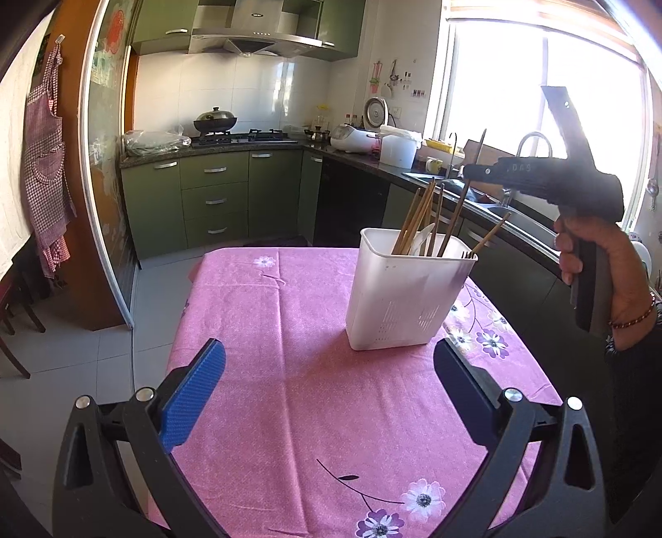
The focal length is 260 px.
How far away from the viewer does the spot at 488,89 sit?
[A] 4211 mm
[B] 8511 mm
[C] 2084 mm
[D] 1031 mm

D

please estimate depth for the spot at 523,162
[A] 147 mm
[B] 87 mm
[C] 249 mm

A

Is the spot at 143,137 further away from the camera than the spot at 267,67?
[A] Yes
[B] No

B

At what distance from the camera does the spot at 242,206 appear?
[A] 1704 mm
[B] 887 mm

A

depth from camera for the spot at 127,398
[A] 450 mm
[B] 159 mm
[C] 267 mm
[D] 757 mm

D

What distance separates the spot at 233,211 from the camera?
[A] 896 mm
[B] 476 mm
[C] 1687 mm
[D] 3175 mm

C

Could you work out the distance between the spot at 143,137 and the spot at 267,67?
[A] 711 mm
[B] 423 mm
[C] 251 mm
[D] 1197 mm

D

